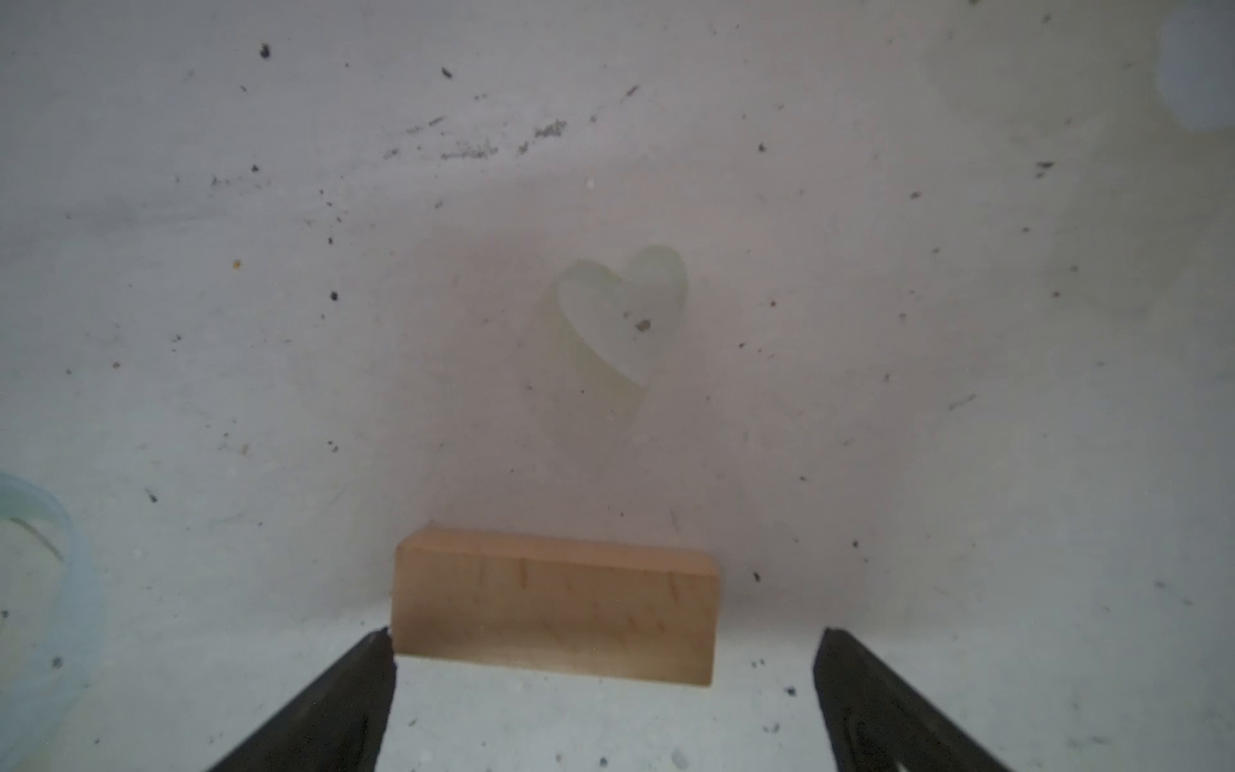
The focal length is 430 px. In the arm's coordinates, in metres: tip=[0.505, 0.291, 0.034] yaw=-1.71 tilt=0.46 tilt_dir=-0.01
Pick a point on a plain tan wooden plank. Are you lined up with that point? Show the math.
Plain tan wooden plank: at (499, 599)
Where the gripper would land: (603, 644)
Error right in the picture ≈ -0.023 m
Error up in the picture ≈ 0.009 m
Picture right, in the arm's axes = (cos(yaw), sin(yaw)) = (cos(-1.71), sin(-1.71)) = (-0.139, -0.990)
Picture up, in the arm's axes = (-sin(yaw), cos(yaw)) = (0.990, -0.139)
Move = error right × picture right + error up × picture up = -0.023 × (-0.139, -0.990) + 0.009 × (0.990, -0.139) = (0.012, 0.022) m
New position = tip + move = (0.505, 0.291) + (0.012, 0.022) = (0.517, 0.313) m
Length of the move = √(0.012² + 0.022²) = 0.025 m
Lined up (within 0.02 m)? 0.025 ≥ 0.02, so no
